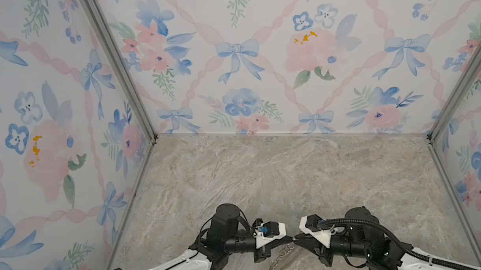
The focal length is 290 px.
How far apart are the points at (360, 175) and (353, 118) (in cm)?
24.7
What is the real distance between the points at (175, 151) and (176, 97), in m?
0.214
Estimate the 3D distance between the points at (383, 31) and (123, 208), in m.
1.074
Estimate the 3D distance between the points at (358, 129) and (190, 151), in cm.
70.4
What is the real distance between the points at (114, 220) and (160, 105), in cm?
46.0
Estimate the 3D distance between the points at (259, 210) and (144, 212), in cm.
39.4
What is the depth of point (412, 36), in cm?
94.0
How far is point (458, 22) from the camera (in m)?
0.908
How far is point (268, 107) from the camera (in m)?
1.163
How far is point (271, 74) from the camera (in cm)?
105.4
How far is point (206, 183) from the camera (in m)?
1.084
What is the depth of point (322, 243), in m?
0.695
